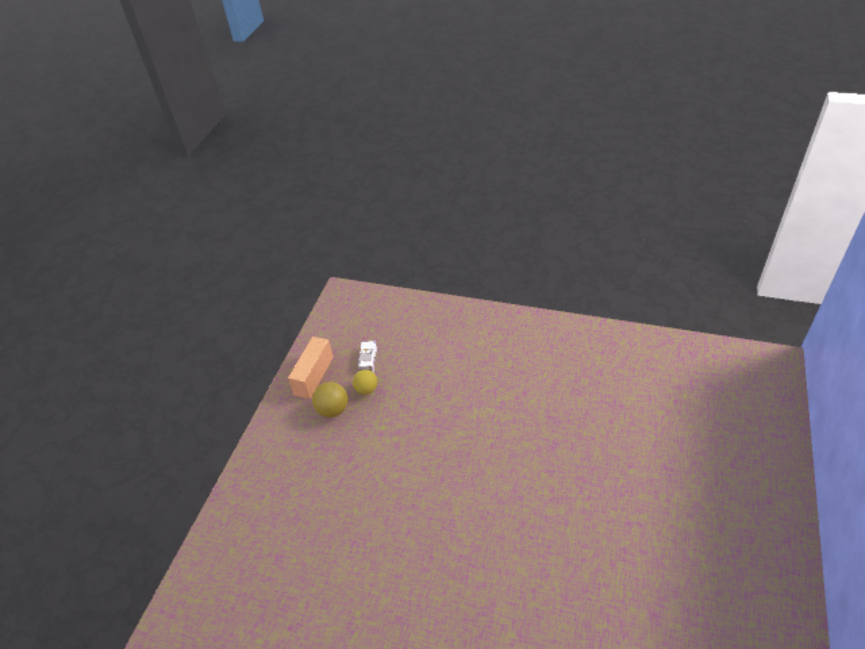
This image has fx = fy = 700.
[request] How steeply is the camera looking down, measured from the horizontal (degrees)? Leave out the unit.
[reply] 47
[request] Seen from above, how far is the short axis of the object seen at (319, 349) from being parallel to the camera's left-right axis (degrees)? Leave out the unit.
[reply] 23
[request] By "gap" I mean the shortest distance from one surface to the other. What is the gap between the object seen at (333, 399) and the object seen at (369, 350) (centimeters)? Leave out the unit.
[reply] 5.7
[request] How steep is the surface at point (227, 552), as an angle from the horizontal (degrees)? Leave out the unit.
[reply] 0
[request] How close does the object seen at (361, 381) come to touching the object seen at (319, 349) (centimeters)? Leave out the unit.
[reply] 6.4
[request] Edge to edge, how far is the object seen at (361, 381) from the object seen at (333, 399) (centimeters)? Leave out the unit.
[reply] 1.7
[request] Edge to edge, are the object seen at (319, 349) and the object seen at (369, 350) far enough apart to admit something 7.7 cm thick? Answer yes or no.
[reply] No.
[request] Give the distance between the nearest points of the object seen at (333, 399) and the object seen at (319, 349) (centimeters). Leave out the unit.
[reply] 2.0
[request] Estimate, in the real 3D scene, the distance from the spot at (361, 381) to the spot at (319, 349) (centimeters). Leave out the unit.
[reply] 10.0
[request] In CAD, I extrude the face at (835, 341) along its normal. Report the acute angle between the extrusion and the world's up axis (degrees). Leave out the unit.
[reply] 90
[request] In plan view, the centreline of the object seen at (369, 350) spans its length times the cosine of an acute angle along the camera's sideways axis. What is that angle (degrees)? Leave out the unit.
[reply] 87
